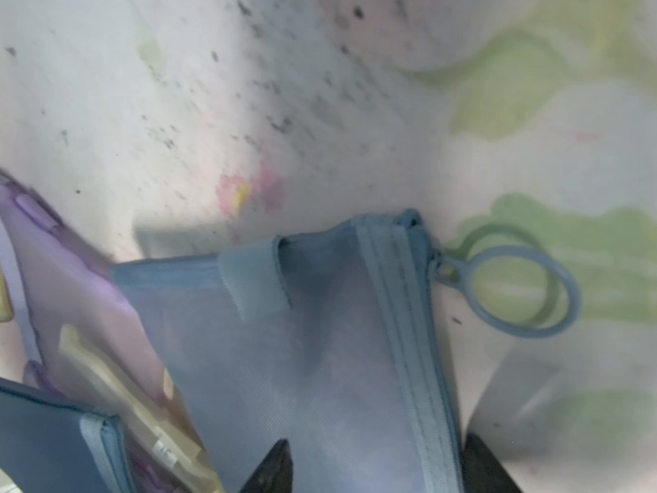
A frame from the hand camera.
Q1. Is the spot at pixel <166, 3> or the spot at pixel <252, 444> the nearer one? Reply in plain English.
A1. When the spot at pixel <166, 3> and the spot at pixel <252, 444> are compared by distance to the camera, the closer is the spot at pixel <166, 3>.

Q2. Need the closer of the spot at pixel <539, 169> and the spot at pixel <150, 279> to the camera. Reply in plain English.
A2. For the spot at pixel <539, 169> versus the spot at pixel <150, 279>, closer to the camera is the spot at pixel <539, 169>.

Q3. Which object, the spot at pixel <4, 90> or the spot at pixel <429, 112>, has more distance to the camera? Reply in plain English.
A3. Between the spot at pixel <4, 90> and the spot at pixel <429, 112>, the one lying at greater depth is the spot at pixel <4, 90>.

